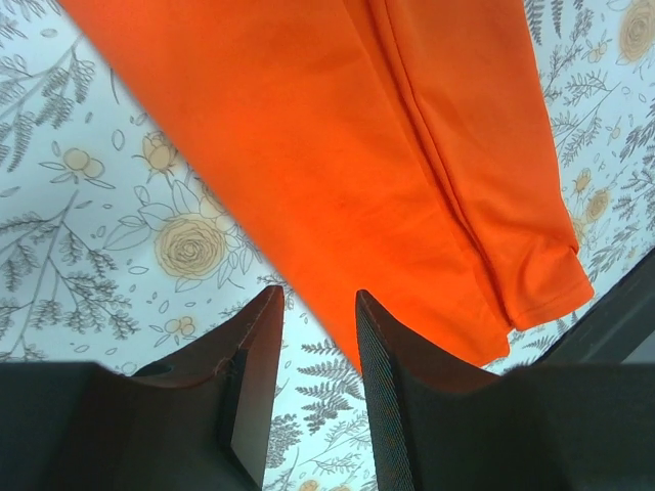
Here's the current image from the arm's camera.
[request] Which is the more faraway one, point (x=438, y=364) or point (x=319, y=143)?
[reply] Point (x=319, y=143)
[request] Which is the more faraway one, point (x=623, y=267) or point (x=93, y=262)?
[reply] Point (x=623, y=267)
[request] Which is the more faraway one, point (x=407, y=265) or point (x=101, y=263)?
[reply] Point (x=407, y=265)
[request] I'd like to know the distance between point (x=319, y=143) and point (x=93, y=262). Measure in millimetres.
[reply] Around 139 millimetres
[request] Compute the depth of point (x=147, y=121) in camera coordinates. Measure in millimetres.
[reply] Around 198 millimetres
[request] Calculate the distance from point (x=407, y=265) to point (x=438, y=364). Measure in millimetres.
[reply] Around 210 millimetres
